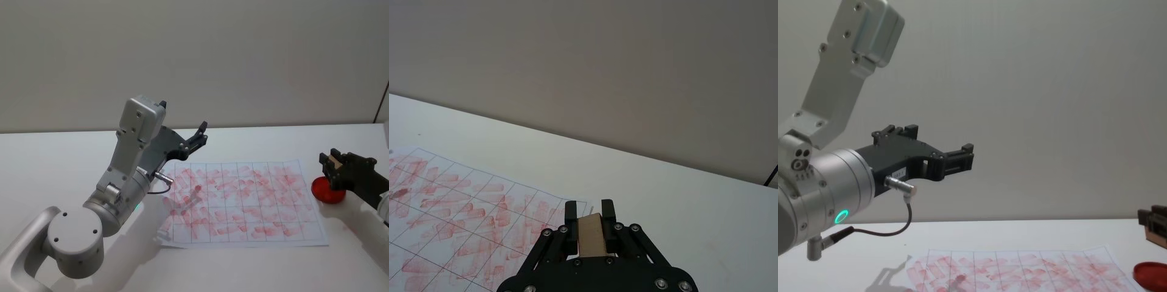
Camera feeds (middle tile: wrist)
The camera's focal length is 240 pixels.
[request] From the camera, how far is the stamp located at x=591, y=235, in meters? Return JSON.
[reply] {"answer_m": 0.146}
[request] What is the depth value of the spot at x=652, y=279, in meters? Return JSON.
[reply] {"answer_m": 0.098}
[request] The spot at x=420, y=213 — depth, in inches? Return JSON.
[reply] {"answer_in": 10.9}
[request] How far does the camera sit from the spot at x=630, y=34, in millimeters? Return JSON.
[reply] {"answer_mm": 287}
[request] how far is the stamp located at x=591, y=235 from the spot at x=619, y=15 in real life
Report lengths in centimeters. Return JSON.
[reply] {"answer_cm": 25.1}
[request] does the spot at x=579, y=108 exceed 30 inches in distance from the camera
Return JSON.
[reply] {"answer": false}
